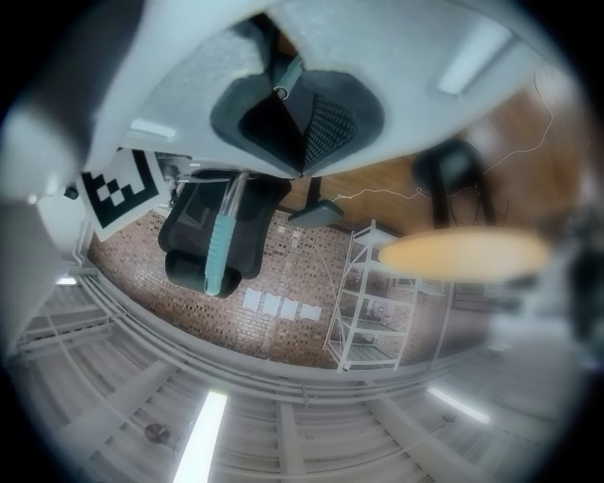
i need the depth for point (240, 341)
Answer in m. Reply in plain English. I'd estimate 1.85 metres.
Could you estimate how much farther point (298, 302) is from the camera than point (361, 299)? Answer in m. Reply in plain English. Approximately 0.52 metres.
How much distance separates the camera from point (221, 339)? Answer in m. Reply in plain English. Its depth is about 1.81 metres.
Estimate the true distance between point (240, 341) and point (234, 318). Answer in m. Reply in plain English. Estimated: 0.38 metres.
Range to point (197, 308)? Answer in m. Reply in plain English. Its depth is about 1.84 metres.
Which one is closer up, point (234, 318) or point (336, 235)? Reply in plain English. Point (234, 318).
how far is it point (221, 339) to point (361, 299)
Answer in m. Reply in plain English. About 2.15 metres, straight-line.
